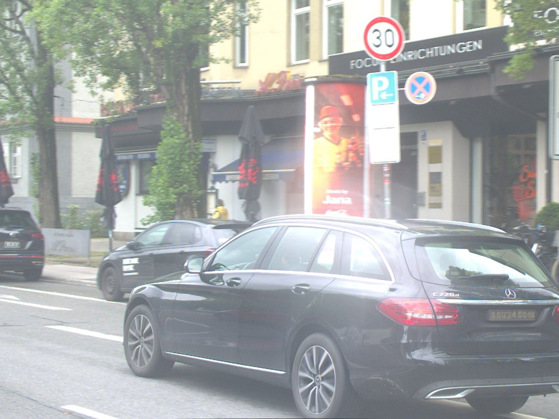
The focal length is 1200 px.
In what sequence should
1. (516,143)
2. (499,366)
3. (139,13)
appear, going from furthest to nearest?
(516,143) > (139,13) > (499,366)

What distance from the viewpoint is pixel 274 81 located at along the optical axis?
35.6 metres

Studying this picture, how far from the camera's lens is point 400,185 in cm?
3318

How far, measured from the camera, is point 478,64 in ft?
91.6

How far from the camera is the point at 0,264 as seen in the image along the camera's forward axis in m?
25.7

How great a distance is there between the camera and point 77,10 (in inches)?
1029

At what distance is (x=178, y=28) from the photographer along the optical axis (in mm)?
26477

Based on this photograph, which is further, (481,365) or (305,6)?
(305,6)

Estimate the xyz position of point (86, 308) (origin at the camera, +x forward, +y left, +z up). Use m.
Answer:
(18.81, 3.04, -1.54)

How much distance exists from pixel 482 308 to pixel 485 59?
21.3m

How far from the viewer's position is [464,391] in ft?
23.9

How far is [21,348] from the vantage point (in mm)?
12753

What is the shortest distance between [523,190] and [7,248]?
1342cm

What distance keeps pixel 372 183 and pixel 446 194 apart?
662 cm

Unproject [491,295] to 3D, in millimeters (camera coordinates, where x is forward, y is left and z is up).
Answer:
(7354, -1300, -522)

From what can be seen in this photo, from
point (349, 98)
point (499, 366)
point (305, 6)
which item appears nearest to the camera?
point (499, 366)

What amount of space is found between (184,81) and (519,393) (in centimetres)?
2189

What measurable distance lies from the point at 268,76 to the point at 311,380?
29.2 m

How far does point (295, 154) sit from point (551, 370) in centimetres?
2721

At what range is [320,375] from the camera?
8.33 m

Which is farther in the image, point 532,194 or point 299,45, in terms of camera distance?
point 299,45

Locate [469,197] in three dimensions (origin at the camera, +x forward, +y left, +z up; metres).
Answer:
(30.16, -4.77, 0.31)
